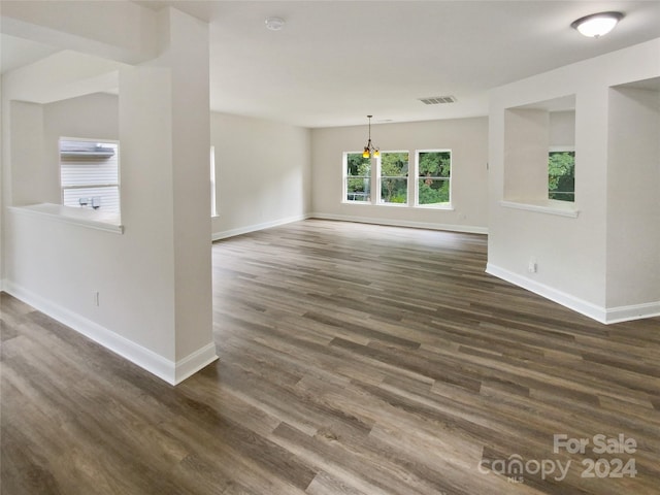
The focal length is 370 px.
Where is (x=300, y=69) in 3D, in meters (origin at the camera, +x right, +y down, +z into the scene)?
(-0.33, -2.01, 4.22)

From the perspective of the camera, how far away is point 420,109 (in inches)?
285

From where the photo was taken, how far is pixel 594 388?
8.39 feet

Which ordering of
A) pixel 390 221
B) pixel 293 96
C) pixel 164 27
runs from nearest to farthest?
1. pixel 164 27
2. pixel 293 96
3. pixel 390 221

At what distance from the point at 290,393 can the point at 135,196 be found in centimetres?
180

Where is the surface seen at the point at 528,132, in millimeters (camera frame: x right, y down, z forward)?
(2664, -1543, 5027)

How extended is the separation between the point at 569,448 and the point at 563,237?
276 centimetres

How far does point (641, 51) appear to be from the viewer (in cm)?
329

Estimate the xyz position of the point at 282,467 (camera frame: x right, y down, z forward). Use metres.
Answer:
(-0.24, 1.11, 1.88)

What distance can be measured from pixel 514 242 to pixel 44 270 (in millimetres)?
5488

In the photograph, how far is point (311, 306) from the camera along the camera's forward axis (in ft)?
13.4

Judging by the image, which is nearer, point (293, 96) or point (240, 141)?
point (293, 96)

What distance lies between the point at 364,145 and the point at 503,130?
5.33 meters

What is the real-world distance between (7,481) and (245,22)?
3149 mm

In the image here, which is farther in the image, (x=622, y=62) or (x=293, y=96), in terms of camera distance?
(x=293, y=96)

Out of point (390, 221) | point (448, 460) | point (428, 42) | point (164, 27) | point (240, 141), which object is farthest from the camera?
point (390, 221)

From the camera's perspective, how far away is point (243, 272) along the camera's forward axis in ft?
17.8

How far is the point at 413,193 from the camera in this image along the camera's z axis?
31.1ft

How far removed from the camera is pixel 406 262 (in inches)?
240

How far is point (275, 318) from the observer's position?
12.4 ft

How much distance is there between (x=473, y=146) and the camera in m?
8.51

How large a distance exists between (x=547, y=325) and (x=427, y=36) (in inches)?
113

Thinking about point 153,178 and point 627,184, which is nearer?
point 153,178
